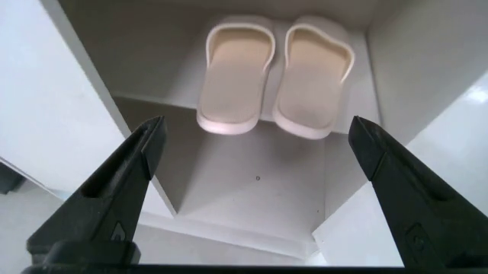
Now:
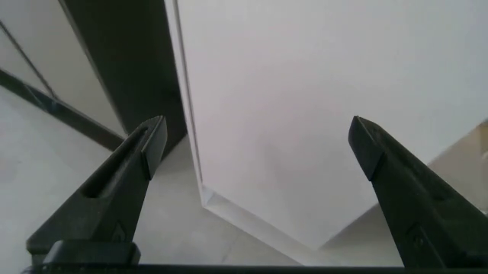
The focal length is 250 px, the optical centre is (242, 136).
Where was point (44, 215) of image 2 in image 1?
out of view
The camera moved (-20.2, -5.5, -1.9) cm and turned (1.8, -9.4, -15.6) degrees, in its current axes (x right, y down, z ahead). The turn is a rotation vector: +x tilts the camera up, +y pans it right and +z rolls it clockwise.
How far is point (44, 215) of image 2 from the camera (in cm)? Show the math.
Same point in image 1: out of view, so can't triangulate
Estimated depth ~ 56.9 cm
